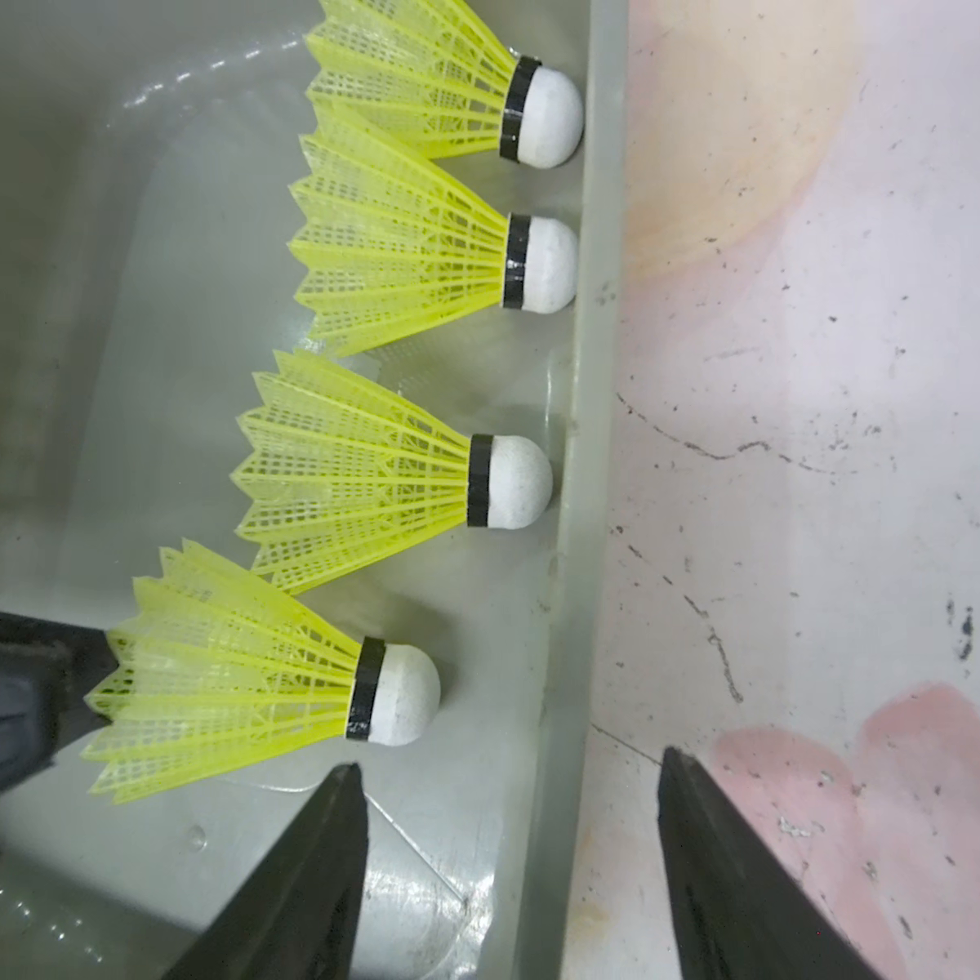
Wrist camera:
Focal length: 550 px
**Question:** How should I move, left or right, to get my gripper in line with the shallow grey plastic storage box at [60, 308]?
**Answer:** left

**Question:** How should I move, left or right, to get my gripper in line with the neon yellow shuttlecock at [240, 679]?
**Answer:** left

**Question:** From the camera's perspective on the wrist, up or down to point at the shallow grey plastic storage box at [60, 308]?
**Answer:** up

**Question:** Compute the depth of the neon yellow shuttlecock at [240, 679] in camera coordinates. Report lengths in cm. No need to be exact.
**Answer:** 13

**Question:** Robot self-check: advance 36cm in gripper direction; still short of the shallow grey plastic storage box at [60, 308]?
**Answer:** No.

